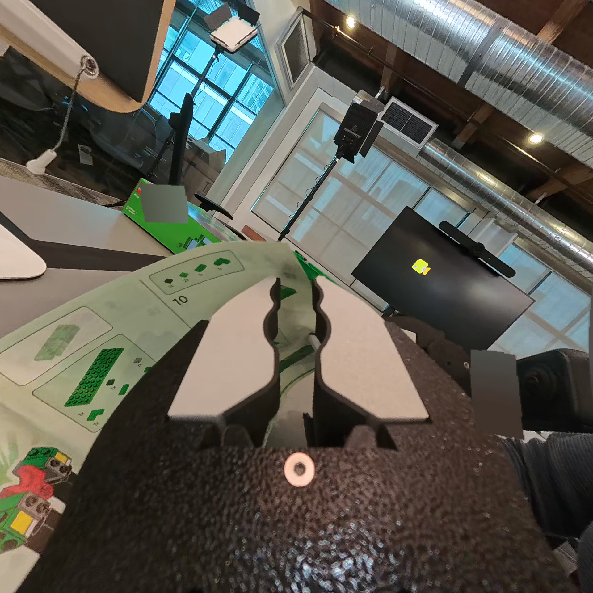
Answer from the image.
Q1. What's farther from the viewpoint: the point at column 550, row 528 or the point at column 569, row 98? Reply in plain English.
A1. Looks like the point at column 569, row 98.

Q2. Is the point at column 377, row 57 further away from the camera than the point at column 96, row 431? Yes or no?
A2. yes

Q3. Roughly how far is the point at column 569, row 98 from the point at column 96, row 431 in the actual scene (meters)? No need to be exact. Reply in plain English.
A3. Roughly 3.0 m in a straight line.

Q4. what is distance of the point at column 317, row 56 to the camera
I need it in meters. No need to be exact. Reply in plain English.
A4. Depth: 3.6 m.

